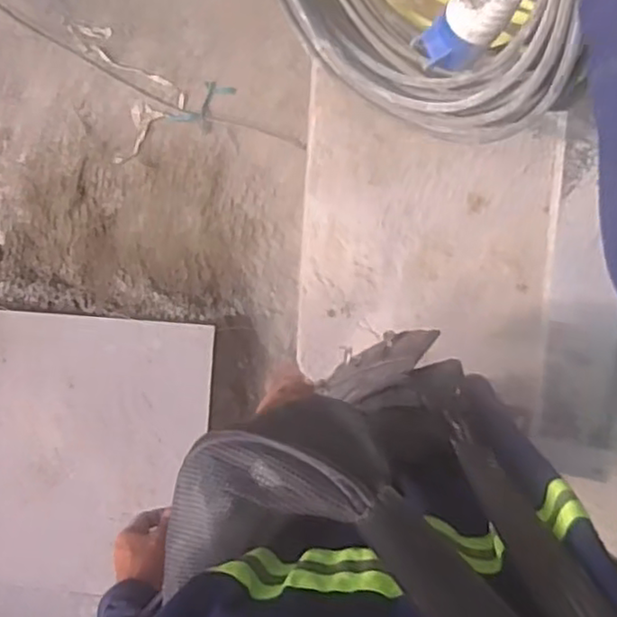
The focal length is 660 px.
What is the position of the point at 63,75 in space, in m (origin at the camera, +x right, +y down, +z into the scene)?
(-0.568, -0.537, 1.451)

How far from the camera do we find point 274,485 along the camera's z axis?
407 millimetres

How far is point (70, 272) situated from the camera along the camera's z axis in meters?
1.41

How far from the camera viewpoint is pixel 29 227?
1.46 m

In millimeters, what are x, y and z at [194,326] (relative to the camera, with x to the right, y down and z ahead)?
(-246, 36, 1356)

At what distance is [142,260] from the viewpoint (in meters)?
1.42

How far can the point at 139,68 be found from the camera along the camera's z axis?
4.710 feet

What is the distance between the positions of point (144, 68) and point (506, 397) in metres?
1.05

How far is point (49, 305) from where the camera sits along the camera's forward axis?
1390 millimetres

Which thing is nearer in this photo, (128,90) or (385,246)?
(385,246)

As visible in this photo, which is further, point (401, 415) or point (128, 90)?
point (128, 90)

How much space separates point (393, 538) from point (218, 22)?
133.4 centimetres

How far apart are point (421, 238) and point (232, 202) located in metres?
0.63

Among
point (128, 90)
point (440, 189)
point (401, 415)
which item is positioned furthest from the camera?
point (128, 90)

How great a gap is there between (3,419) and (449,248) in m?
1.02

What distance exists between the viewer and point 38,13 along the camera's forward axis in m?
1.44

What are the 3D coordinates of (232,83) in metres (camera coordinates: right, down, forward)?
(-0.174, -0.496, 1.425)

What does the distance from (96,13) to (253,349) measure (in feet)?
2.74

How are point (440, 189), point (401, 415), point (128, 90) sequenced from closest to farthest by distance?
point (401, 415) → point (440, 189) → point (128, 90)

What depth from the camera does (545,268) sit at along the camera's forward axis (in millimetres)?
911

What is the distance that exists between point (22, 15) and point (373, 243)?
3.539 feet

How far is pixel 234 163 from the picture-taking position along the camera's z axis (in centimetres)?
144.3
